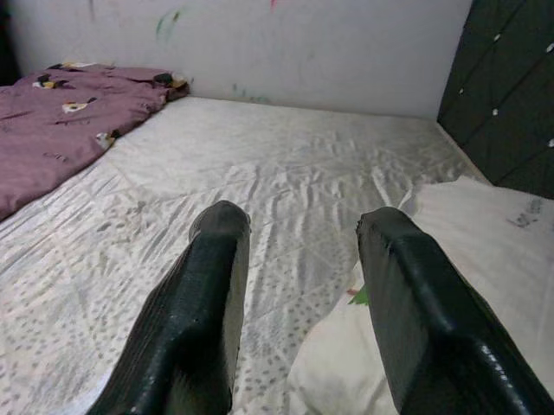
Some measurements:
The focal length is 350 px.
- Between the spot at pixel 512,83 and the spot at pixel 302,337, which is nearer the lens?
- the spot at pixel 302,337
- which of the spot at pixel 33,367 and the spot at pixel 140,217 does the camera see from farther away
- the spot at pixel 140,217
- Farther one, the spot at pixel 92,119 or the spot at pixel 308,243?
- the spot at pixel 92,119
- Report the depth value at the spot at pixel 241,142. Give it in millimetres.
- 1108 millimetres
- Estimate the true distance between the spot at pixel 92,119 and the spot at pixel 302,337. Give it in millimetres.
- 982 millimetres
